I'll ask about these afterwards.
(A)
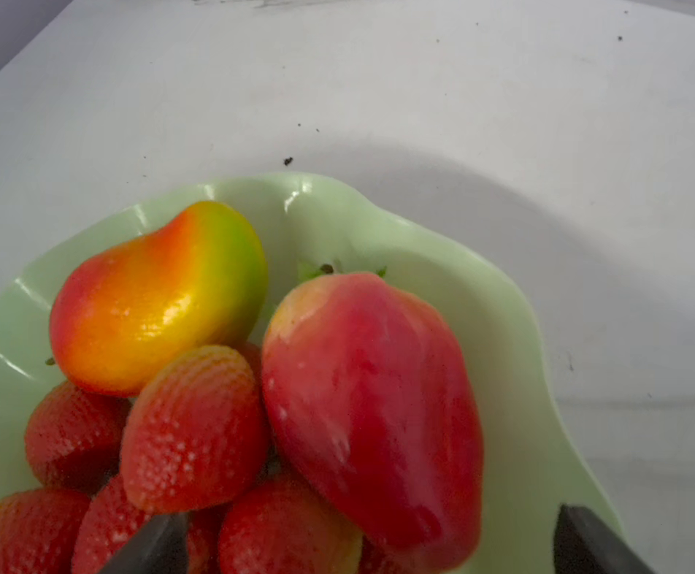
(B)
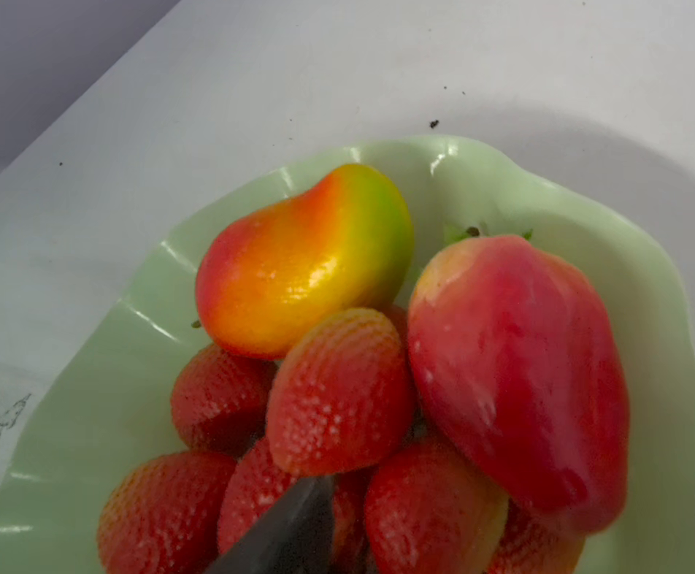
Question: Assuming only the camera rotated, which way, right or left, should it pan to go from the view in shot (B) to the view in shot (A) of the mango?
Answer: right

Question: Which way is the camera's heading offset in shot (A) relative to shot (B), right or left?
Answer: right

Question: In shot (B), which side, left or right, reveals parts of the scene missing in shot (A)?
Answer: left

